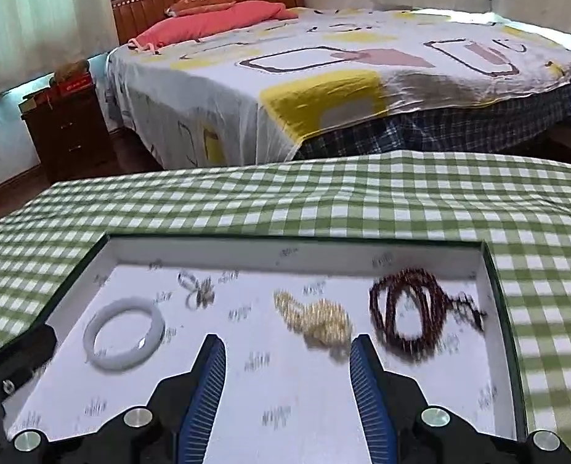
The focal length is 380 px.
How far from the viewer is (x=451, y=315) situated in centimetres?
24.5

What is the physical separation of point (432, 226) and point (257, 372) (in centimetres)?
19.9

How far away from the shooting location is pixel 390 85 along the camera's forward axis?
60.4 centimetres

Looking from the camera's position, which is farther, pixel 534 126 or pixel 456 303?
pixel 534 126

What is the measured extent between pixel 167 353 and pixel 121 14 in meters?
2.458

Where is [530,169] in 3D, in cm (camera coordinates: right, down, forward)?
(32.3, -8.6, 42.4)

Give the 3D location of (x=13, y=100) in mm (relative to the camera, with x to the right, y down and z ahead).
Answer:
(-1727, -864, 1856)

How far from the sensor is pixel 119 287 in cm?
32.2

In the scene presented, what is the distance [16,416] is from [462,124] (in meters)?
0.871

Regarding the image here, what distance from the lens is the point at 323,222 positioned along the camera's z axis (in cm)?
34.7

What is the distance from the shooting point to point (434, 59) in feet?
2.469

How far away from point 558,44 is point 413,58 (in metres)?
0.905

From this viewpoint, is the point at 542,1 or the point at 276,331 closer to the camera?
the point at 276,331

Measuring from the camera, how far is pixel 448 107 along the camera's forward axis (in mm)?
691

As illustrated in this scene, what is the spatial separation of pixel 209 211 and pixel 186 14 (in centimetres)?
202.5

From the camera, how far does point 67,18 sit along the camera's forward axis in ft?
5.880

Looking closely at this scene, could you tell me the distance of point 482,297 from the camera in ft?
0.796

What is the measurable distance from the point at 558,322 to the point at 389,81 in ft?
1.646

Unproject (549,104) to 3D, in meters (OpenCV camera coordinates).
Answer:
(0.805, -0.403, 0.910)

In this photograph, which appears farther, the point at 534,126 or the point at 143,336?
the point at 534,126

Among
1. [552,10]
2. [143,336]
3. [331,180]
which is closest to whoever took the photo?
[143,336]

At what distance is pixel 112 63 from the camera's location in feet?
6.220

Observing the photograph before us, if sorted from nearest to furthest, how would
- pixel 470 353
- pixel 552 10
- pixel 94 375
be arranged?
pixel 470 353, pixel 94 375, pixel 552 10
